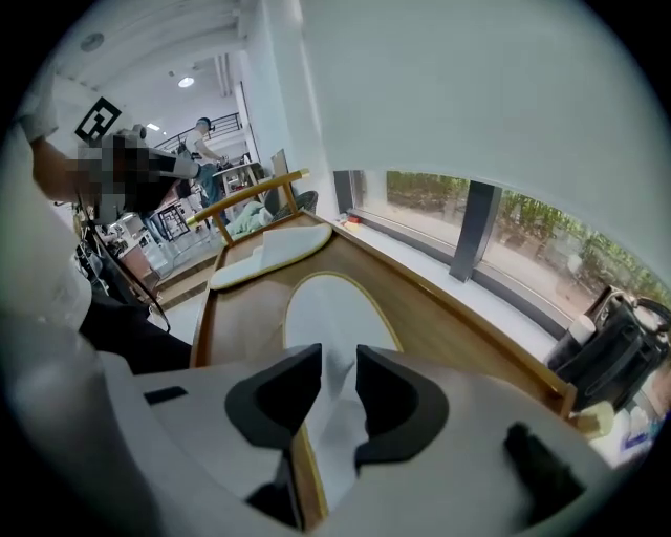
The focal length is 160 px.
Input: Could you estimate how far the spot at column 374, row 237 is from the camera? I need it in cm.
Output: 87.3 centimeters
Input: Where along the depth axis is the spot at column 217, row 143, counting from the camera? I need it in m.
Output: 3.396 meters
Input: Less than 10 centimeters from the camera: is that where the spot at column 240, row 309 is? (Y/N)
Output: N
